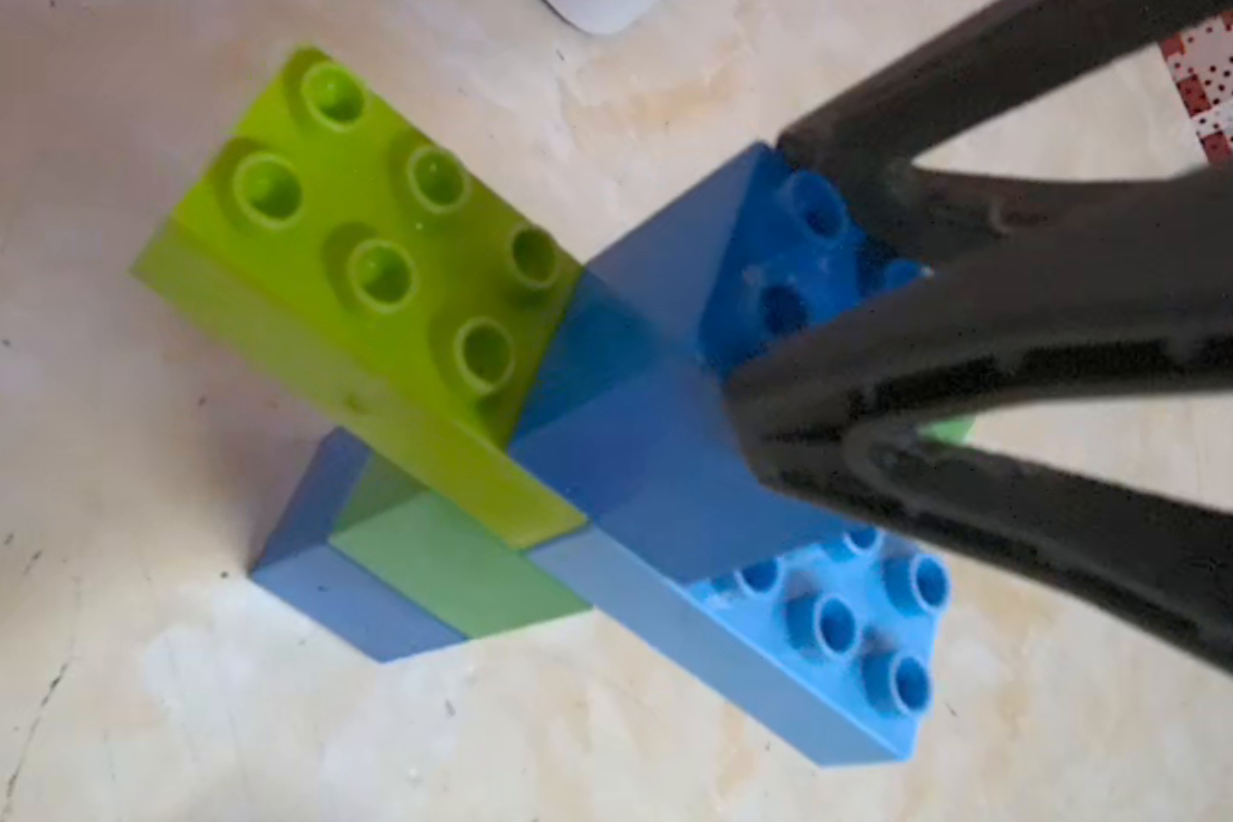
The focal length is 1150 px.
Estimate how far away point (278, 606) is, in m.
0.22
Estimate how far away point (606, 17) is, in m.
0.31
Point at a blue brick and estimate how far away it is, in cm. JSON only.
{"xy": [804, 635], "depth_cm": 15.4}
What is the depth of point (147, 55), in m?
0.24
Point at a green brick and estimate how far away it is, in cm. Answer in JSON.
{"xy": [338, 251], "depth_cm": 13.9}
